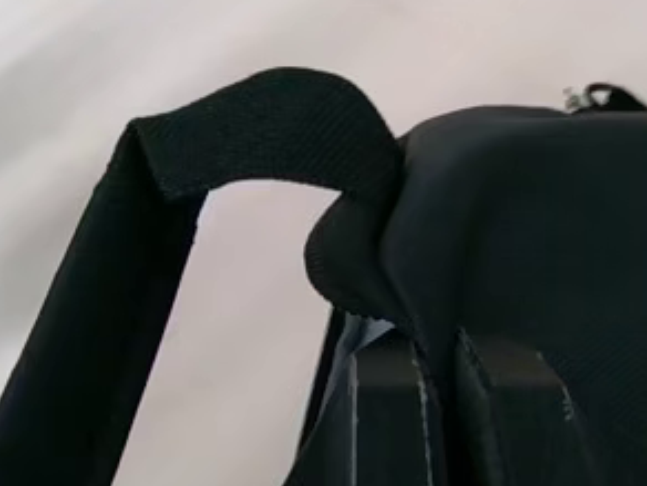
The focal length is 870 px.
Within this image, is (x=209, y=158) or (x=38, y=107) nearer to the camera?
(x=209, y=158)

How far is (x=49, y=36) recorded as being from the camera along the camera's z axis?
449 millimetres

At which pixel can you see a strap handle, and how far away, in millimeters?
(244,125), 127 millimeters

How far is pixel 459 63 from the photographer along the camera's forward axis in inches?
14.45

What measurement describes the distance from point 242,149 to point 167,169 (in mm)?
11

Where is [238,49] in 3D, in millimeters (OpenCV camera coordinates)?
(-39, -87, 403)

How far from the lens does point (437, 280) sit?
0.101 metres

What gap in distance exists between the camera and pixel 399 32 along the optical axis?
388 millimetres

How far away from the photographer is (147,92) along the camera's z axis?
1.318 feet

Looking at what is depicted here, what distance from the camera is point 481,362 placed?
80 mm

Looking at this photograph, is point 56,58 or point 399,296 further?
point 56,58

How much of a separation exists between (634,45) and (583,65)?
0.023m

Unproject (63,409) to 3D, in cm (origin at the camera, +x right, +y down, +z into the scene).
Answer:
(-3.3, 2.1, 10.9)

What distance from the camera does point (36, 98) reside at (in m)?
0.421

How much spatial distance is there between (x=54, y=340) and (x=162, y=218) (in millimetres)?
25

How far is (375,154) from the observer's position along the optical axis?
121 millimetres

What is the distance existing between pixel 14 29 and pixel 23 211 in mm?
133
